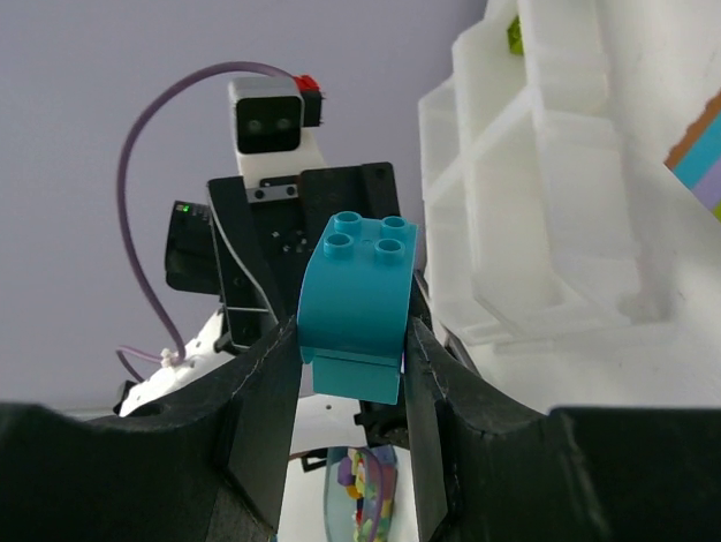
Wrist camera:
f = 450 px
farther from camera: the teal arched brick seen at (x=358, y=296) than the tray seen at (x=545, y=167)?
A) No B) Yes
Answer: A)
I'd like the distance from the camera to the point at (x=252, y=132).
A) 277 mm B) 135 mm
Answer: A)
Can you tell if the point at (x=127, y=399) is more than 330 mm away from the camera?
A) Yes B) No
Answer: A)
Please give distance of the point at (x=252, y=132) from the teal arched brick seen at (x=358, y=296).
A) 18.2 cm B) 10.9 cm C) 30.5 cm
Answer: A)
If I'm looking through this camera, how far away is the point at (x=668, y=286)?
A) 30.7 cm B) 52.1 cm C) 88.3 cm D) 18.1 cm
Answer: A)
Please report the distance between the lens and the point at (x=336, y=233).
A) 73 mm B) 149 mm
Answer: B)
